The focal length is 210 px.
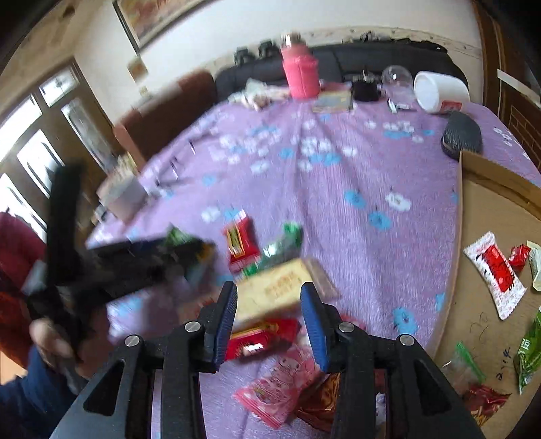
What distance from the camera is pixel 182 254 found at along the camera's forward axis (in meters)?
0.179

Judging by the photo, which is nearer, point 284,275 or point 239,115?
point 284,275

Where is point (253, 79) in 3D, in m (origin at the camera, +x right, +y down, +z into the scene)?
(-0.098, -1.094, 1.177)

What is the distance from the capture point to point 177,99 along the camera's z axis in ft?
3.948

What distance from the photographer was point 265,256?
17.8cm

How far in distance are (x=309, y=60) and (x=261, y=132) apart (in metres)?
0.232

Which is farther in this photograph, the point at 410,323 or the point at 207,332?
the point at 410,323

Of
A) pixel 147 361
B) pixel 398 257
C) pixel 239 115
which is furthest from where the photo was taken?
pixel 239 115

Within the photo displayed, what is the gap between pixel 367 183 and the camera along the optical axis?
0.203m

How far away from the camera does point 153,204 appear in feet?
1.083

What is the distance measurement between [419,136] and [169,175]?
17.50 inches

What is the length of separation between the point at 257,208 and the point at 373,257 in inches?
5.41

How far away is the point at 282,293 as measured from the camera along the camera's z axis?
0.493 ft

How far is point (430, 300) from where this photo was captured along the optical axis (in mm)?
117

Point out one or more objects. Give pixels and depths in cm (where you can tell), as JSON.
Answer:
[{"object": "red-and-white packet", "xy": [494, 270]}, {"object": "cardboard box", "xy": [490, 209]}, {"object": "pink packet", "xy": [281, 385], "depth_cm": 10.6}]

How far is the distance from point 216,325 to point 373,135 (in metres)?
0.312

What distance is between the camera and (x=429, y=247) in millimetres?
140

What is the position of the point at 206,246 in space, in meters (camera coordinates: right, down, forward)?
(-0.065, 0.014, 0.215)
